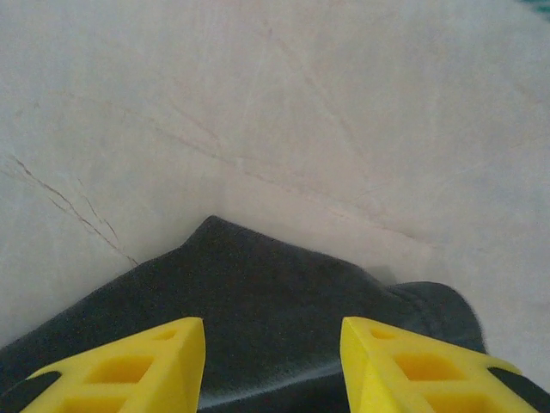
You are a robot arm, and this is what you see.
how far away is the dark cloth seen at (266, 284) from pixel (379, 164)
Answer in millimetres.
80 mm
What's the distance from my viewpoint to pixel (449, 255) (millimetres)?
175 mm
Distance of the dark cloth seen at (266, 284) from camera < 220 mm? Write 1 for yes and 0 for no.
1
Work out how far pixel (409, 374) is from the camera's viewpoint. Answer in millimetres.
71 mm
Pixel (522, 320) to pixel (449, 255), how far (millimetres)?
62 mm
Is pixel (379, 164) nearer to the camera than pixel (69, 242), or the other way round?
Pixel (69, 242)
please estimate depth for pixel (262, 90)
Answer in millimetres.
150 mm
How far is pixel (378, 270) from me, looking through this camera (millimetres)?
165 mm
